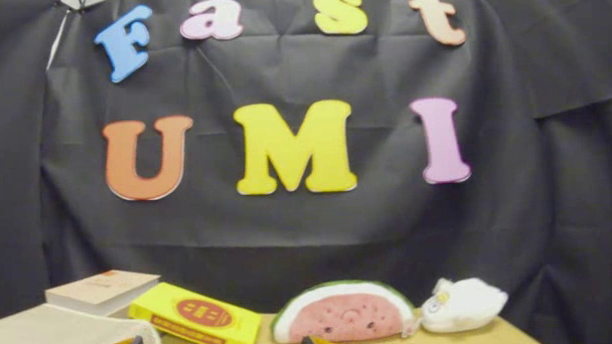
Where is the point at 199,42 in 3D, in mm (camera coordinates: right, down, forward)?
(-358, -551, 1030)

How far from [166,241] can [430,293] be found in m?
0.847

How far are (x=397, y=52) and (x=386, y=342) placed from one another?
3.187ft

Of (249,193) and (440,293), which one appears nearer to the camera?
(440,293)

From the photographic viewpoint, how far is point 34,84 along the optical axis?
88.2 cm

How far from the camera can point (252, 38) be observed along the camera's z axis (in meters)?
1.022

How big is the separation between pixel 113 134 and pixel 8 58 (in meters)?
0.628

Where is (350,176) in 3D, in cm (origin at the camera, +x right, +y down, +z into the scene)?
(13.1, 1.3, 93.7)

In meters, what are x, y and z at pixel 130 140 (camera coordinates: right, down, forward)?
(-0.580, -0.132, 0.958)

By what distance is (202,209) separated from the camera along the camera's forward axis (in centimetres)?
91.5

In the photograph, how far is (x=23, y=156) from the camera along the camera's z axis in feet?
2.654

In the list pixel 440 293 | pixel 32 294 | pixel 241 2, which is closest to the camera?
pixel 440 293

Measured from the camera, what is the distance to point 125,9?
1076 mm

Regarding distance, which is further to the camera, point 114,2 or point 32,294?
point 114,2

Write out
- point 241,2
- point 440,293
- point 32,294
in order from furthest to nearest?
point 241,2 → point 32,294 → point 440,293

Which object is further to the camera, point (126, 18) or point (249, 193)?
point (126, 18)

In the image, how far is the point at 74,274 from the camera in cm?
84.0

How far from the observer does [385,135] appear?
3.138 ft

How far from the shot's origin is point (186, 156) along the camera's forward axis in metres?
0.949

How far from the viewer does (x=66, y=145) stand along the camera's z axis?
902 millimetres

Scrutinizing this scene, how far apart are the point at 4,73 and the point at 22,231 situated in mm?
708

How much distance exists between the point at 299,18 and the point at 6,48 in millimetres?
1150

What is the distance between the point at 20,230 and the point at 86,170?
353mm
